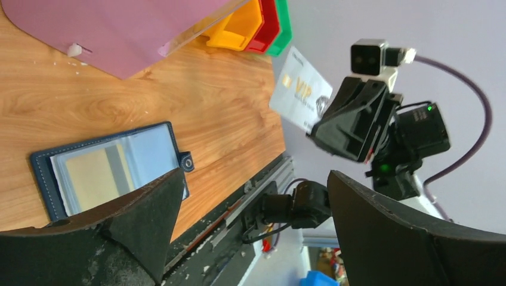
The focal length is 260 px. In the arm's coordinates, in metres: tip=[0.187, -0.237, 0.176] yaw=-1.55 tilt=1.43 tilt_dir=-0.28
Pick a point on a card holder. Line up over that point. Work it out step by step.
Card holder: pixel (58, 163)
Spot straight below the gripper: (82, 192)
Gap right in the image ≈ -0.024 m
Gap up in the image ≈ 0.018 m
Image right, in the arm's axes = (cos(yaw), sin(yaw)) = (cos(-1.55), sin(-1.55)) = (0.021, -1.000)
Image up, in the arm's axes = (-sin(yaw), cos(yaw)) = (1.000, 0.021)
Move = gap right × image right + gap up × image up = -0.024 × (0.021, -1.000) + 0.018 × (1.000, 0.021) = (0.017, 0.024) m
New position = tip + move = (0.187, -0.237) + (0.017, 0.024) = (0.204, -0.213) m
Distance to move = √(0.017² + 0.024²) = 0.029 m
Lined up to begin with (within 0.02 m)? 0.029 ≥ 0.02, so no
